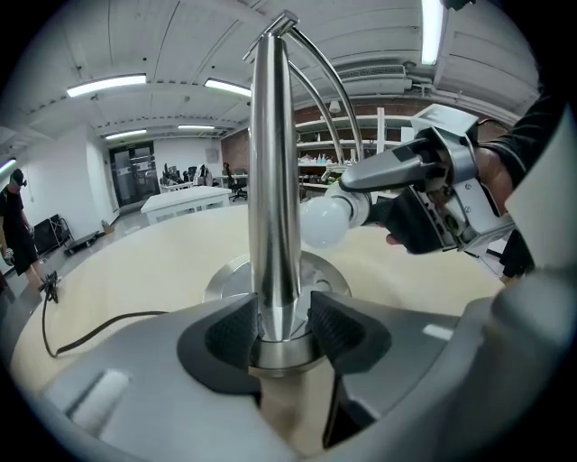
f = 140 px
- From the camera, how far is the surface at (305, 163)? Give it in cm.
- Maybe 278.7 cm.
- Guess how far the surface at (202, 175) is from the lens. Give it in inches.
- Maybe 126.9 in.
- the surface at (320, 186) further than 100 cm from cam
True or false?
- True.
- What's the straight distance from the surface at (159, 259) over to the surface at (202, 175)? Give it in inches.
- It's about 154.1 in.
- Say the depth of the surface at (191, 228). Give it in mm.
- Its depth is about 339 mm.
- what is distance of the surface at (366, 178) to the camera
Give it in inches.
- Estimated at 4.2 in.
